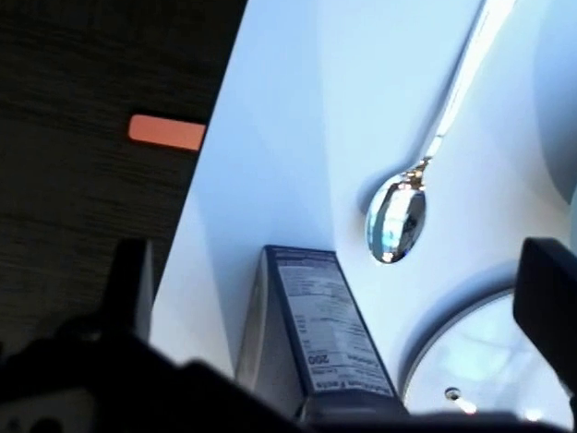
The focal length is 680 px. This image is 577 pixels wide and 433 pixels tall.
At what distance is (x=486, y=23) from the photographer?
0.363m

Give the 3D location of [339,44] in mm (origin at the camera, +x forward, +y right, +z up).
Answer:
(354, 26, 89)

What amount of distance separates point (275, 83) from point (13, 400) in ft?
0.899

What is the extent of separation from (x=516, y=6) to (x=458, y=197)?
109 mm

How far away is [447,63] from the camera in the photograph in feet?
1.212

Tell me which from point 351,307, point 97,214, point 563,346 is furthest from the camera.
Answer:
point 97,214

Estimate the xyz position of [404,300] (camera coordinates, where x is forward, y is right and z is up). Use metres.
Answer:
(0.434, 0.071, -0.052)

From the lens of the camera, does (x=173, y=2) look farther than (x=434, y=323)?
Yes

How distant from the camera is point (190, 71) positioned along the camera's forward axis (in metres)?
0.952

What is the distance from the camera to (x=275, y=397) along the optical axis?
341 mm

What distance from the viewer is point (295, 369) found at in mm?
311

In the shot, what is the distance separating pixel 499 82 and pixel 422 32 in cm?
5.4

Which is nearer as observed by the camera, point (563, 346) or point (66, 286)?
point (563, 346)

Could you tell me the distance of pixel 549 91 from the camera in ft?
1.271

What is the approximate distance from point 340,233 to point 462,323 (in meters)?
0.100

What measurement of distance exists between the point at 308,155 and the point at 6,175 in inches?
29.31

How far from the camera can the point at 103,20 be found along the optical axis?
905mm

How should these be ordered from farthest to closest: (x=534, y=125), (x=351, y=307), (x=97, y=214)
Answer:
(x=97, y=214) > (x=534, y=125) > (x=351, y=307)

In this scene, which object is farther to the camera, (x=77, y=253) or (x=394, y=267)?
(x=77, y=253)

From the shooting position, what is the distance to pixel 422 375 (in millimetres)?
457

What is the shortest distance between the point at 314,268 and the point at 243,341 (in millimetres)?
77

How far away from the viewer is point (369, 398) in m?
0.297

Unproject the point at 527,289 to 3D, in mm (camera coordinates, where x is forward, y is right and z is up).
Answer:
(162, 53, -16)
